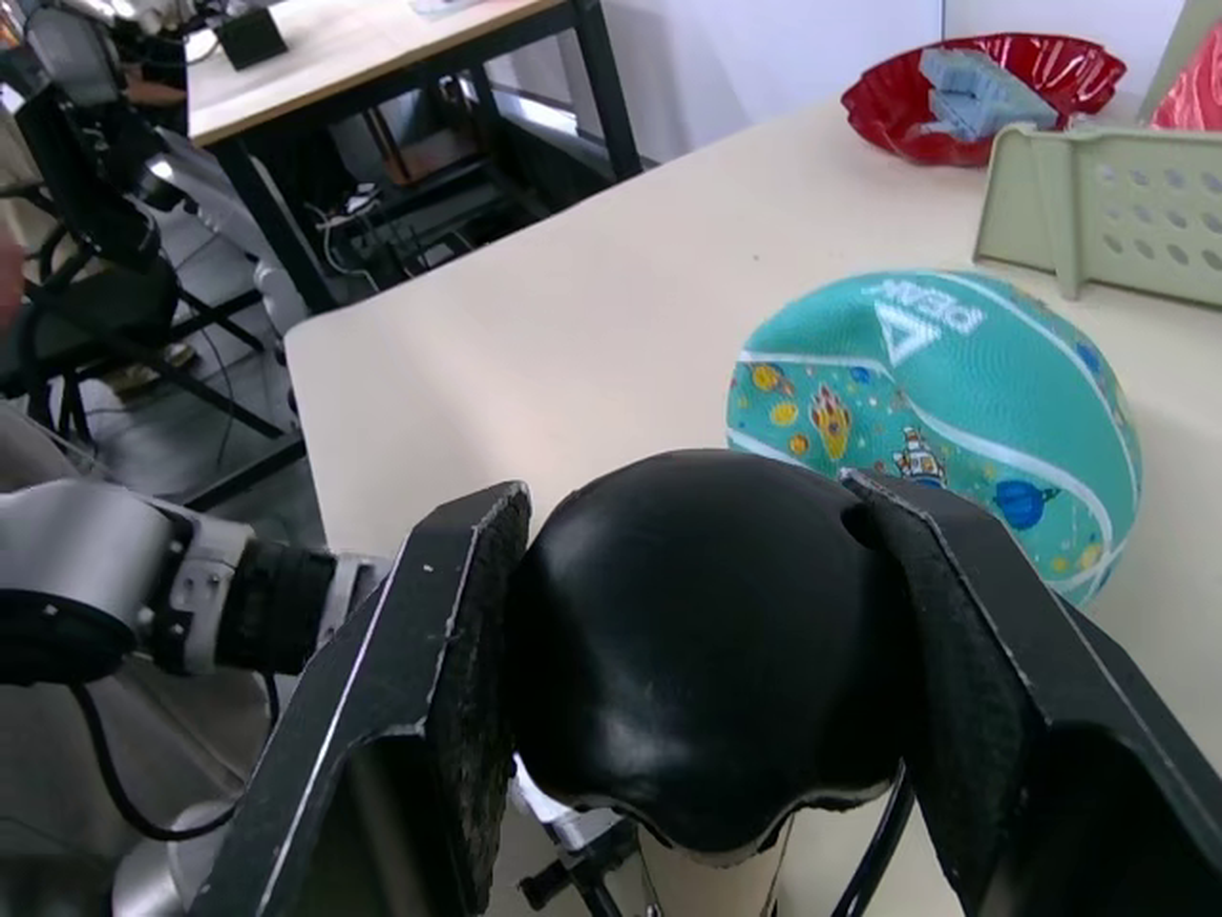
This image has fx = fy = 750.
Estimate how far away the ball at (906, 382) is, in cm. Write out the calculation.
Real span ~ 16.6 cm
Edge pixels: (767, 319), (1141, 489)
Span in the image = sqrt((1141 - 767)**2 + (489 - 319)**2) = 411 px
Distance from the camera = focal length * real span / span in the image = 750 * 16.6 / 411 = 30.3 cm
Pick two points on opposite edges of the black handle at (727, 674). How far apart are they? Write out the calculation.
Real span ~ 4.4 cm
Edge pixels: (564, 502), (853, 806)
Span in the image = sqrt((853 - 564)**2 + (806 - 502)**2) = 419 px
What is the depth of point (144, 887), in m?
0.423
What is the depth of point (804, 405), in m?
0.346
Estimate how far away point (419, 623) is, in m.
0.065
